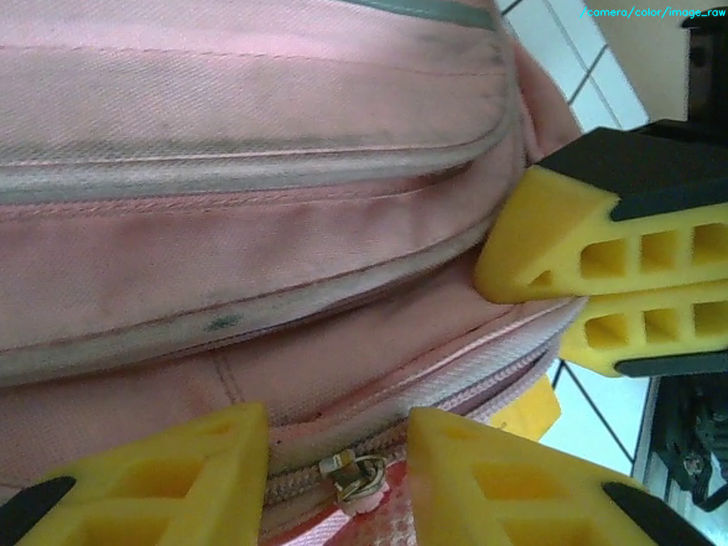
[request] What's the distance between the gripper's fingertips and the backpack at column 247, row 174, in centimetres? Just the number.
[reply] 5.6
